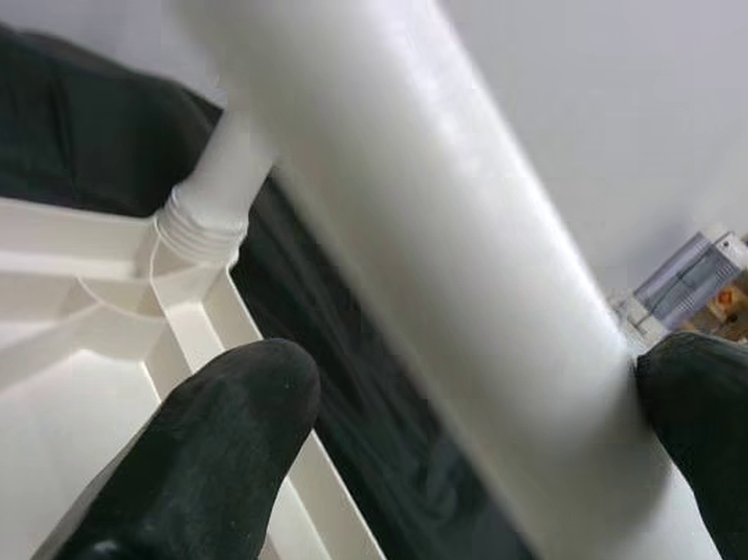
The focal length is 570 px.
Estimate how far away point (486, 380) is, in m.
0.086
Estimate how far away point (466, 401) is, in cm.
9.0
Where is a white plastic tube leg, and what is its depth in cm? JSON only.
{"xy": [414, 183], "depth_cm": 7.8}
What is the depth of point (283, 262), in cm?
51.1
